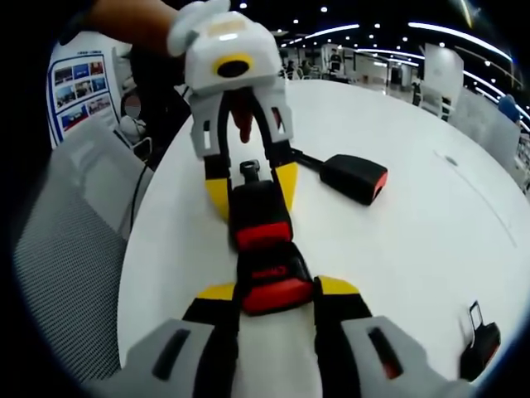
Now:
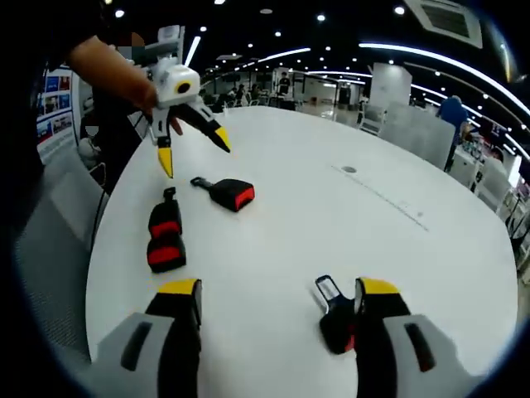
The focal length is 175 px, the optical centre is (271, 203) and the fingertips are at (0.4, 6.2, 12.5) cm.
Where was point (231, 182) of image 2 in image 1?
[353, 160]
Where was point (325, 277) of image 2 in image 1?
[475, 303]
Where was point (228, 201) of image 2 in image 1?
[359, 188]
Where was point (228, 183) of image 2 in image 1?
[350, 163]
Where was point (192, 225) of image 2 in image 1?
[302, 218]
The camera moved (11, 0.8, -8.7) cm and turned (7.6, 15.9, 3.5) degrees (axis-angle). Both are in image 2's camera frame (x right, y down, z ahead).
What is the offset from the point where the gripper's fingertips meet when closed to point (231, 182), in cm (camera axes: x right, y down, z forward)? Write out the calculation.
Same point in image 1: (353, 160)
Lens distortion: too large to triangulate
Depth by eye ≈ 29.8 cm
Right of the camera ≈ -7.0 cm
Down from the camera ≈ -3.7 cm
From the fingertips = (right, down, depth) - fingertips = (-7.0, -3.7, 29.8) - (0.4, 6.2, 12.5) = (-7.4, -9.9, 17.3) cm
Between the fingers? no
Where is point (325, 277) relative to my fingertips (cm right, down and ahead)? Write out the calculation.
Same point in image 1: (475, 303)
Lens distortion: too large to triangulate
Depth by eye ≈ 17.2 cm
Right of the camera ≈ 5.8 cm
Down from the camera ≈ 8.0 cm
From the fingertips = (right, down, depth) - fingertips = (5.8, 8.0, 17.2) - (0.4, 6.2, 12.5) = (5.4, 1.8, 4.7) cm
Between the fingers? no
